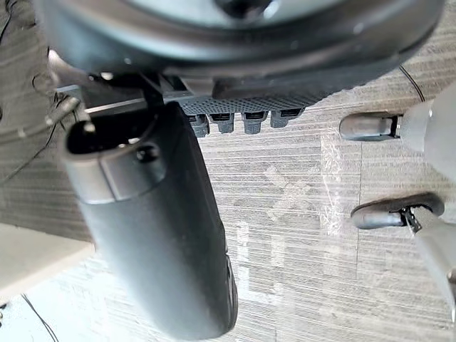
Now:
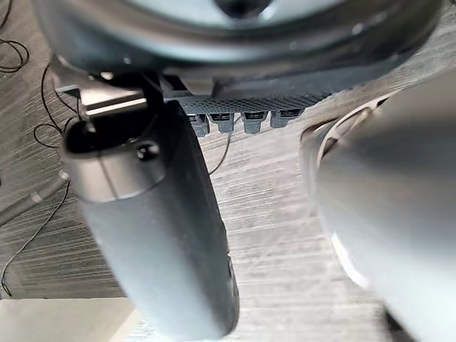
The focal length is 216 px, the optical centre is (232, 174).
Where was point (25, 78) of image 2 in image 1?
[38, 33]
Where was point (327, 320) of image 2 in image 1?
hidden
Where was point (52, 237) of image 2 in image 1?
[32, 174]
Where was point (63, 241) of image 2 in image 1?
[40, 179]
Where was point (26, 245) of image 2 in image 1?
[10, 176]
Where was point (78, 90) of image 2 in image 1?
on the gripper
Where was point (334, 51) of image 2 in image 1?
on the gripper
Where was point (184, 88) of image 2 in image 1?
on the gripper
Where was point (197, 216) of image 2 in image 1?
on the gripper
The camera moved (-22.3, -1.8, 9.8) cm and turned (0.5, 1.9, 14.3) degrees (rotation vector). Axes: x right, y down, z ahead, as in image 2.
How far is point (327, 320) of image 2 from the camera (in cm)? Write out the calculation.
Same point in image 1: hidden, so can't triangulate
Estimated depth ≈ 72.0 cm
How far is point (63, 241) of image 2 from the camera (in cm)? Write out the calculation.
Same point in image 1: (40, 179)
Lens distortion: small
Corrected for the turn = (40, 179) rotated by (-0.5, -1.9, -14.3) degrees = (34, 231)
Parallax in x = 34 - 63 = -29 px
Pixels from centre = 34 - 232 = -198 px
Depth = (focal length · move right - pixels from centre · move ahead) / parallax = (216 · (-22.3) - (-198) · 9.8) / (-29) = (-4816.8 - (-1940.4)) / (-29) = -2876.4 / (-29) = 99.2 cm
